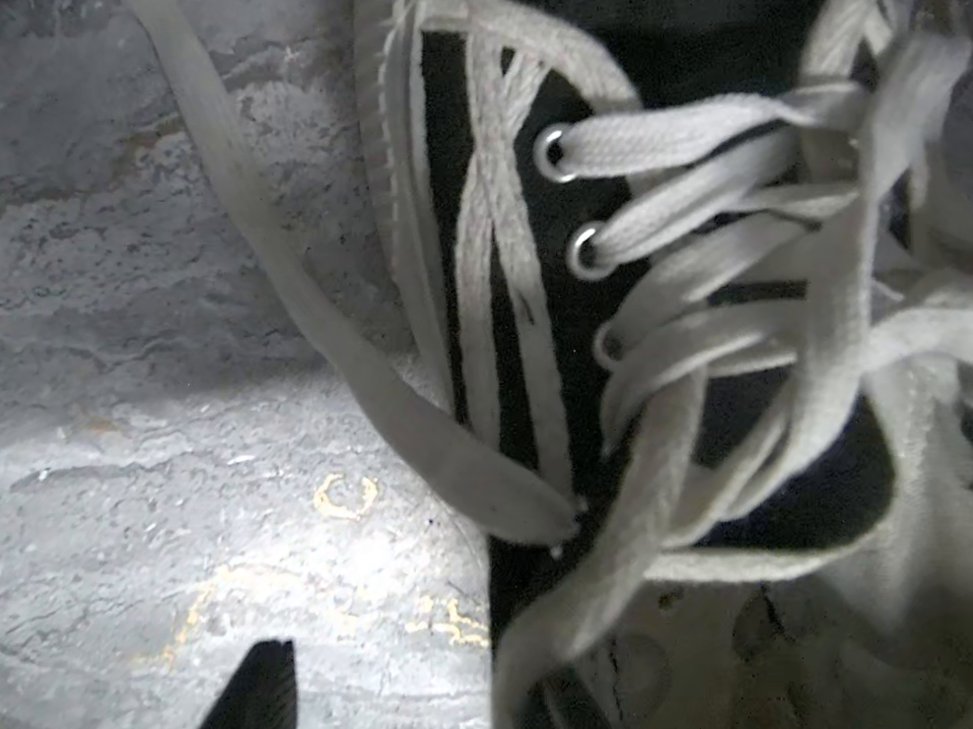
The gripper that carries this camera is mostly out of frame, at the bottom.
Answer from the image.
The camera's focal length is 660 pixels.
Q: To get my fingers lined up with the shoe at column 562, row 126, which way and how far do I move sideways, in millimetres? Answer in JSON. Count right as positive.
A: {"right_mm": 31}
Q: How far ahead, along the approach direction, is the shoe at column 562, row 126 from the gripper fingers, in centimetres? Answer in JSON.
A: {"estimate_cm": 6.9}
